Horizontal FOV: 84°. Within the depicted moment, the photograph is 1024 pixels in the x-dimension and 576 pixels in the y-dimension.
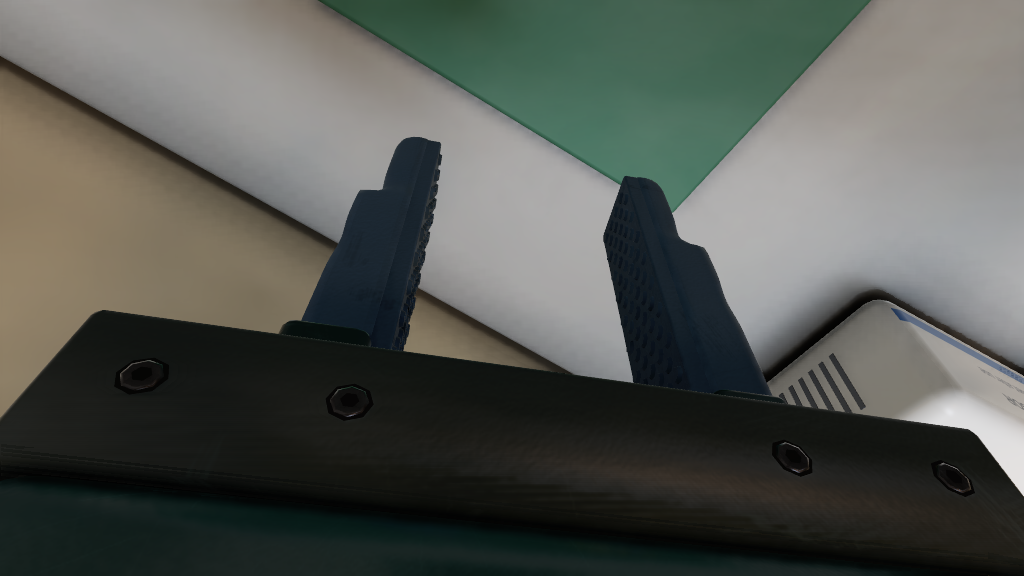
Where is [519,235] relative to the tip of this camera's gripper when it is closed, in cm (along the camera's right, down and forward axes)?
(0.0, -0.4, 16.4)

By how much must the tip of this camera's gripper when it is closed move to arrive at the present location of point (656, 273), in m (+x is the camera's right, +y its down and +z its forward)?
(0.025, 0.023, -0.037)

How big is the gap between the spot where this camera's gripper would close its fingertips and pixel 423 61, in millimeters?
130

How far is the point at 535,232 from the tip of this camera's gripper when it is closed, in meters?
0.163

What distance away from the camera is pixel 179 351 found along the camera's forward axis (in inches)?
2.39

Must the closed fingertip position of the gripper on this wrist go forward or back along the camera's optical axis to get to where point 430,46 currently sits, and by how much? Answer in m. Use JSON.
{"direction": "forward", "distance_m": 0.094}

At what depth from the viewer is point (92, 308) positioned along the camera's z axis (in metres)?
0.215

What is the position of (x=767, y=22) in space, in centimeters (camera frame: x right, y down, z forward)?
(10.7, -11.1, 23.7)

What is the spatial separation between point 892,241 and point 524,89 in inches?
8.80

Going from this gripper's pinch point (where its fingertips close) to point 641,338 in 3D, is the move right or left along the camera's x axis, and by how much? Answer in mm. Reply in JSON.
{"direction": "right", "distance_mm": 22}

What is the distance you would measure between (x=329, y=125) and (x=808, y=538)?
26.9cm

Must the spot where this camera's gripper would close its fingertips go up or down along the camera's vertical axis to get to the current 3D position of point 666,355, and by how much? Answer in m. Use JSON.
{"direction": "down", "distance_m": 0.038}

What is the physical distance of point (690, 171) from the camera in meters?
0.280

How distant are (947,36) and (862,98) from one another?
0.038m

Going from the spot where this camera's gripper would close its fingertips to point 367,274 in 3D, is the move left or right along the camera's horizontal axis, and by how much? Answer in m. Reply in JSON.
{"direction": "left", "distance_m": 0.028}

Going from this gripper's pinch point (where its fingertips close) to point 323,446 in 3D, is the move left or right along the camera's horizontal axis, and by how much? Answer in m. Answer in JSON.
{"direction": "left", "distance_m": 0.022}

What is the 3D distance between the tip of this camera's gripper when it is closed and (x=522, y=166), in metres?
0.142

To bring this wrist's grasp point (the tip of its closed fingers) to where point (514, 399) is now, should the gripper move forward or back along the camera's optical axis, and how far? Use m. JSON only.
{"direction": "back", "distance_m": 0.086}

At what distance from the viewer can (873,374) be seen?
306 millimetres

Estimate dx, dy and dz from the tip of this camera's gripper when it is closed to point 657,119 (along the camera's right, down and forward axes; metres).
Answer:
(0.064, -0.053, 0.113)
